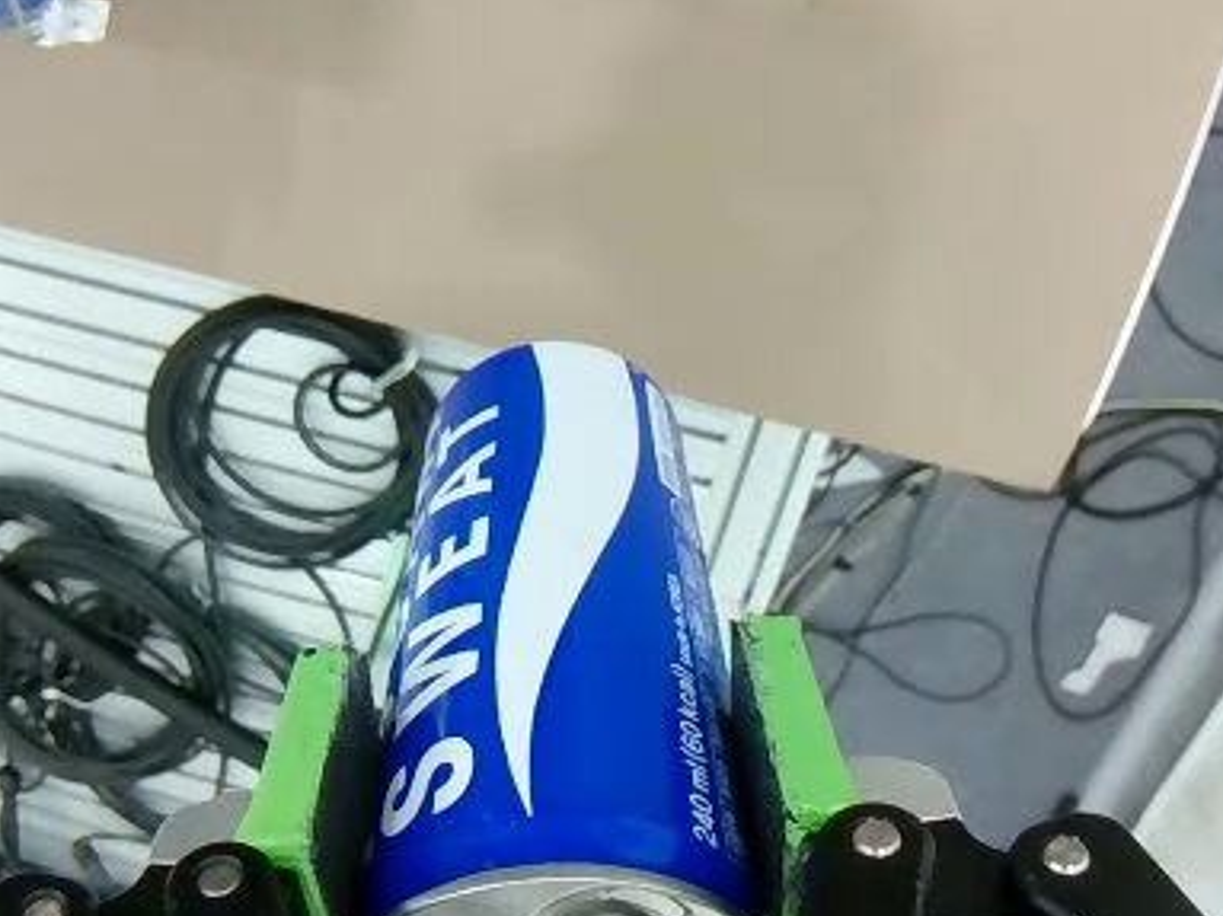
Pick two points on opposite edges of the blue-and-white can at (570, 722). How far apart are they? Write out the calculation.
Actual size ~ 4.0 cm
Edge pixels: (387, 722), (723, 722)
Size in the image = 723 - 387 = 336 px
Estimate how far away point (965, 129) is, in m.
0.47
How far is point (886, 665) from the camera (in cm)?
164.9
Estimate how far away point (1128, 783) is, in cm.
170.2
